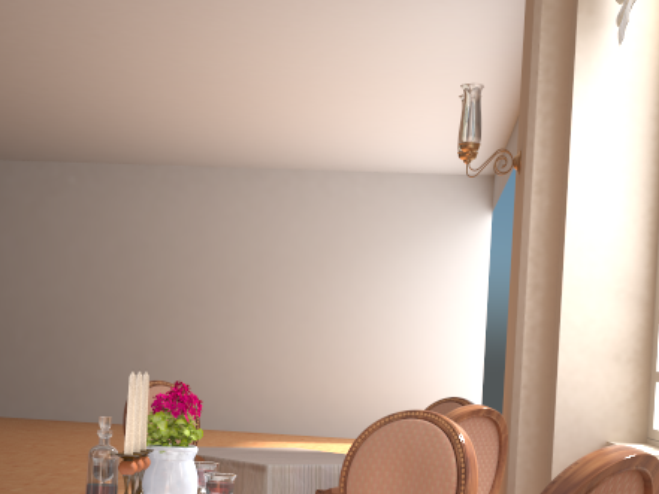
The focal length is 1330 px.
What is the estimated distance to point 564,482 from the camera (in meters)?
1.93

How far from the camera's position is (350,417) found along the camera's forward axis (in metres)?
19.8

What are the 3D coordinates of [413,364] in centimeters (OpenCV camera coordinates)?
(124, 176, 1979)

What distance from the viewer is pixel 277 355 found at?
785 inches

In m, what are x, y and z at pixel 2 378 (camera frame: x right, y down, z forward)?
(-5.08, 2.03, 20.18)

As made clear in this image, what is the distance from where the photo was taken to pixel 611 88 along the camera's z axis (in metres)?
5.34

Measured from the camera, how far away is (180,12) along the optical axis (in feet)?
37.7

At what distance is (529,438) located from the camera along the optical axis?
17.7ft

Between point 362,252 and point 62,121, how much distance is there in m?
5.25

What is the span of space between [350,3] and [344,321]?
938cm

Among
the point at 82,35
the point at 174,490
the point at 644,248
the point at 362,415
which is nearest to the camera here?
the point at 174,490

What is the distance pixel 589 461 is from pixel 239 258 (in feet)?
59.8

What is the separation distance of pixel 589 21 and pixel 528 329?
1.22 m

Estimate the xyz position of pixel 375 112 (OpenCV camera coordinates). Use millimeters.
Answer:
(519, -1532, 15564)

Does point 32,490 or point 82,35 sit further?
point 82,35

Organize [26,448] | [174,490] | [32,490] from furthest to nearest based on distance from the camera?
[26,448]
[32,490]
[174,490]

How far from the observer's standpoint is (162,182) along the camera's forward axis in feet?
66.6

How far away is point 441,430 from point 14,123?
14703 millimetres

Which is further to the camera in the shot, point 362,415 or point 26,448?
point 362,415

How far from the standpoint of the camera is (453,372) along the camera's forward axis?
19.8 meters

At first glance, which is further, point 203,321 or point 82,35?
point 203,321

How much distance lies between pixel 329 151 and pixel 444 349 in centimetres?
358

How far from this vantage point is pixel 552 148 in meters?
5.52
